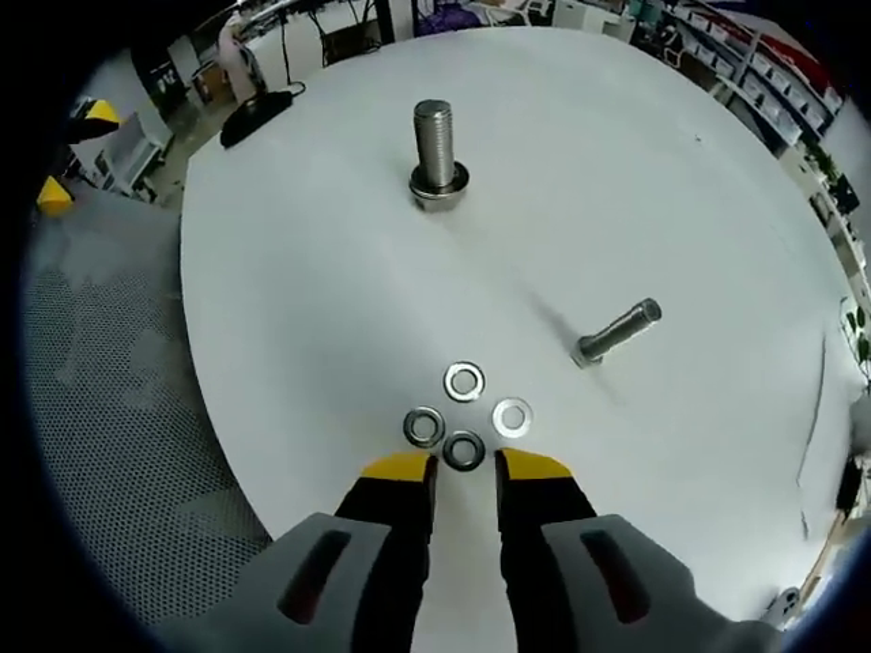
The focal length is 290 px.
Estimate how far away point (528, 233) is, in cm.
16.1
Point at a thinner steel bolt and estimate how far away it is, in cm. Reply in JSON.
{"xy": [591, 347], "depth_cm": 12.5}
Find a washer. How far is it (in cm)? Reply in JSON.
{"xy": [464, 366], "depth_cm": 13.6}
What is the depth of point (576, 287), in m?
0.149
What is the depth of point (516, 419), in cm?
12.8
